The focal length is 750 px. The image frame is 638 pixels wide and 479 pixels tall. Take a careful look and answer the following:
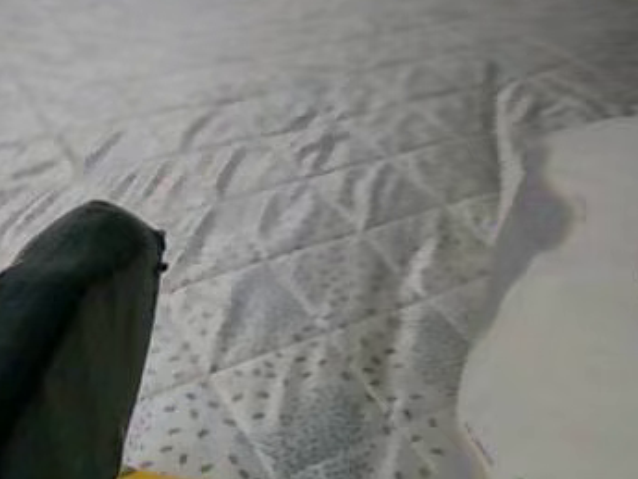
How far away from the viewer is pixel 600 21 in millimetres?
1091

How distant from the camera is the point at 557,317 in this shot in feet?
1.348

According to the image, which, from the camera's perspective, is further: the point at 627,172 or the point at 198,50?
the point at 198,50

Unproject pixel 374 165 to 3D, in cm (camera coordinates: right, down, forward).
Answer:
(5.8, -7.6, 77.7)

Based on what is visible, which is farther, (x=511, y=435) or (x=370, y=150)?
(x=370, y=150)

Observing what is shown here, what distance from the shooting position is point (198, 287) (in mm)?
622

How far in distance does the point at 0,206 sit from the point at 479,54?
0.624 metres

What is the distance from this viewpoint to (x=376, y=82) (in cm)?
92.7

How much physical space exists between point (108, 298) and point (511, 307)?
0.392 m

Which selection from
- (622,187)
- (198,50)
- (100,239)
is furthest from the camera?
(198,50)

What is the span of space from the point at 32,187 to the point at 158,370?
281 mm

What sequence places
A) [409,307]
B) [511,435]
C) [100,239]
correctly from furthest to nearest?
[409,307], [511,435], [100,239]

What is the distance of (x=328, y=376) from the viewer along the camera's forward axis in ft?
1.814

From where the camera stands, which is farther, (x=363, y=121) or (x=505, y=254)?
(x=363, y=121)

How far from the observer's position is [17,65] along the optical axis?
0.945 meters

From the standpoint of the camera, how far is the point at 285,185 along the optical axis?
0.741 metres

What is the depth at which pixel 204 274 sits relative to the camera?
0.635 m

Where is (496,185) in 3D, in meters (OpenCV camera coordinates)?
(0.179, -0.054, 0.755)

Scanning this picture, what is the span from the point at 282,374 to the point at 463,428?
0.178 metres

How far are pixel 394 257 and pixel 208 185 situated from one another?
20.1cm

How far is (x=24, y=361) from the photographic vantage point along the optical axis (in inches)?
2.57

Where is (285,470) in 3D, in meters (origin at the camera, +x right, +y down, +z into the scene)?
(-0.021, 0.148, 0.490)

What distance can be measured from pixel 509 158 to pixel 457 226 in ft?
0.468
